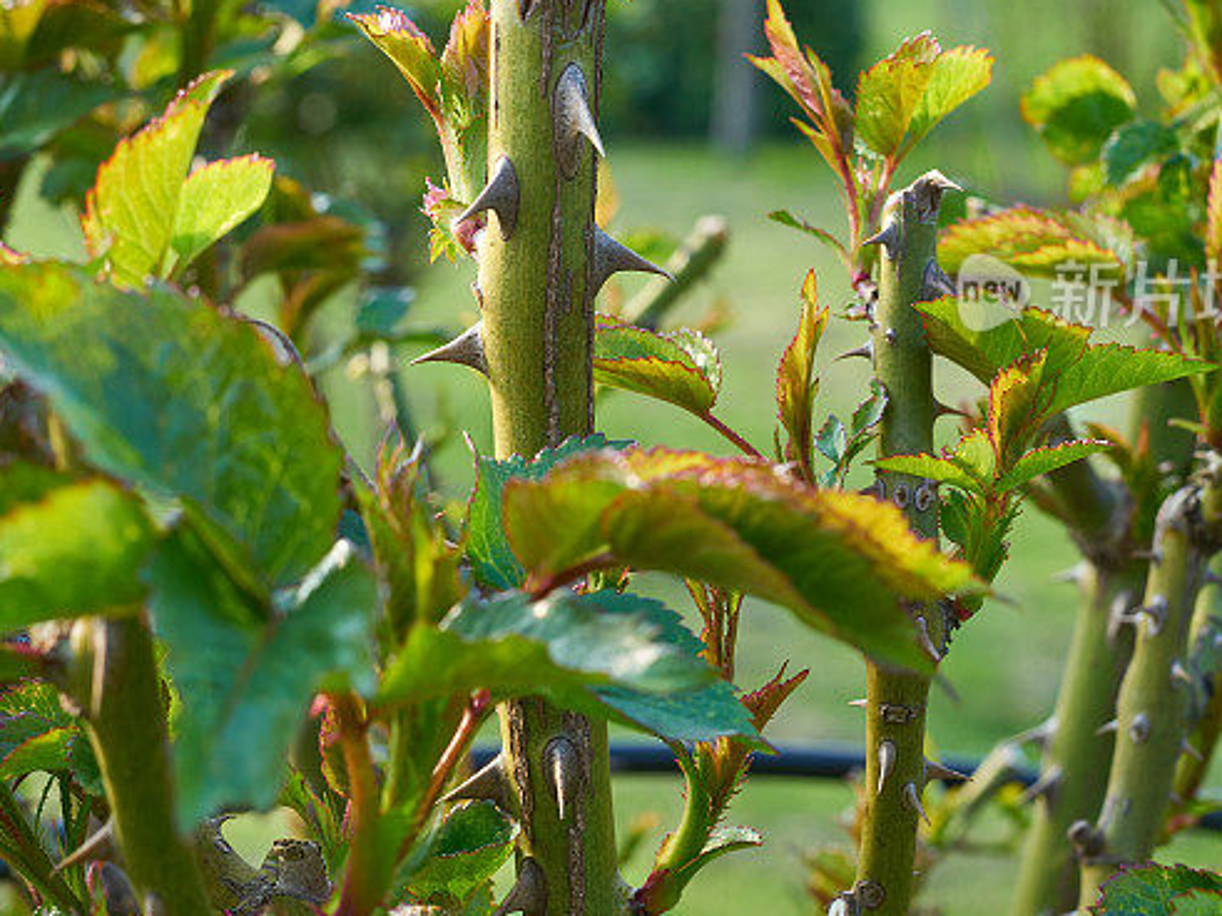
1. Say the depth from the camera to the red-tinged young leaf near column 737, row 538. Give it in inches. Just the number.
13.6
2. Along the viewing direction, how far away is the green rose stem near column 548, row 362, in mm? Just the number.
447
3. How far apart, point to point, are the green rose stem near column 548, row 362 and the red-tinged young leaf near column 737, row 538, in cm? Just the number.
10.8
